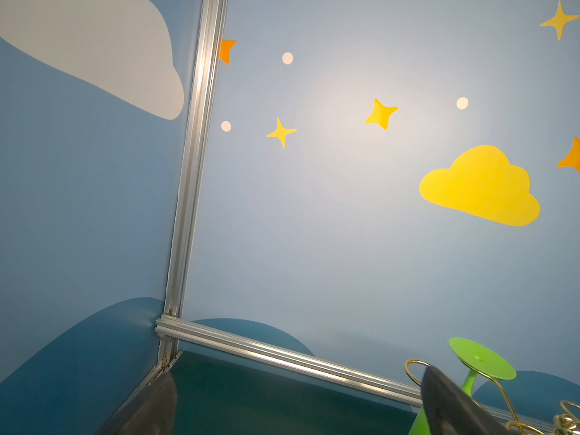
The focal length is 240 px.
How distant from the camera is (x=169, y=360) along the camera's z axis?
553 millimetres

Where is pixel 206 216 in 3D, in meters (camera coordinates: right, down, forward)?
(-0.190, 0.002, 0.565)

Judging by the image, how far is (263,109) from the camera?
524 mm

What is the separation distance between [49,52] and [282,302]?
514 millimetres

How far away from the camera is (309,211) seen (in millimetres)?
540

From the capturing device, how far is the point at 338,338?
57.2cm

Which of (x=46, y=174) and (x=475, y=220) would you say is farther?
(x=475, y=220)

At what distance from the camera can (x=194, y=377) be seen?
512 mm

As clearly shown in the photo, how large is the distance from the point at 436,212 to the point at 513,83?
25.0cm

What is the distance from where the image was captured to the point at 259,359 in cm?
53.9

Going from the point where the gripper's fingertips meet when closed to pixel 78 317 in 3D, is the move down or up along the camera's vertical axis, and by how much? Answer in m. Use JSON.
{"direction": "down", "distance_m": 0.081}

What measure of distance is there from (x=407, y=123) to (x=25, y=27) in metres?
0.537

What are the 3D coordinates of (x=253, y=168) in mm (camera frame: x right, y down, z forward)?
(-77, -96, 541)

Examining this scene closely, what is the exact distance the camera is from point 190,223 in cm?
56.4

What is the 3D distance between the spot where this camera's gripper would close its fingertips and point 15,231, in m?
0.348

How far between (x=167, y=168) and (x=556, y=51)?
0.749 metres

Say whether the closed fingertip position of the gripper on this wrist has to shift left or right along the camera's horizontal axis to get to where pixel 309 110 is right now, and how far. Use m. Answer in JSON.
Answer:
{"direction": "right", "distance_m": 0.039}

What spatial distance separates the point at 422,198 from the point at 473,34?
28.1 centimetres

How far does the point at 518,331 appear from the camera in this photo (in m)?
0.529

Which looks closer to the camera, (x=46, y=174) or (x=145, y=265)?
(x=46, y=174)

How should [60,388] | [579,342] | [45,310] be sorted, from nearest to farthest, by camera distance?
[45,310] < [60,388] < [579,342]

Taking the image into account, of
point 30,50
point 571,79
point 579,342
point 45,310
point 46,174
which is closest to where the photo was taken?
point 30,50

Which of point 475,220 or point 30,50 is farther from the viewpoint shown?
point 475,220

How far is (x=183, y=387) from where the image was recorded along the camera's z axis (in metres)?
0.487

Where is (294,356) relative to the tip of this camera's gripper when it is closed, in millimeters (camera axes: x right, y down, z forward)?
(11, 246, 459)

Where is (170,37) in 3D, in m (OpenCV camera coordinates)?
(-0.197, -0.277, 0.441)

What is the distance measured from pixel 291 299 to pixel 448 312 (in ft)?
1.200
